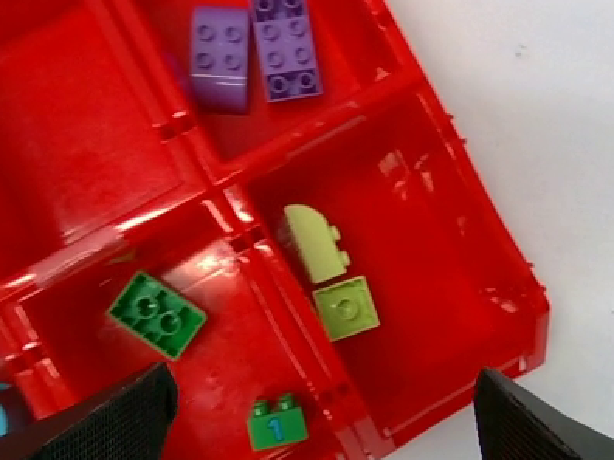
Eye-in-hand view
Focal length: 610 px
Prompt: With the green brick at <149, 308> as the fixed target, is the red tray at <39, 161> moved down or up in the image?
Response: down

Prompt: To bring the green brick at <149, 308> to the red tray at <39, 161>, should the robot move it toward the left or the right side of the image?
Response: left

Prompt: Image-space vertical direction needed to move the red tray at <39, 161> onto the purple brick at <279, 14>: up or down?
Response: up

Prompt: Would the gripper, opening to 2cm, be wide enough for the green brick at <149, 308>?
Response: No

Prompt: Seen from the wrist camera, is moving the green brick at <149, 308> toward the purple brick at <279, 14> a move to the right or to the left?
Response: right

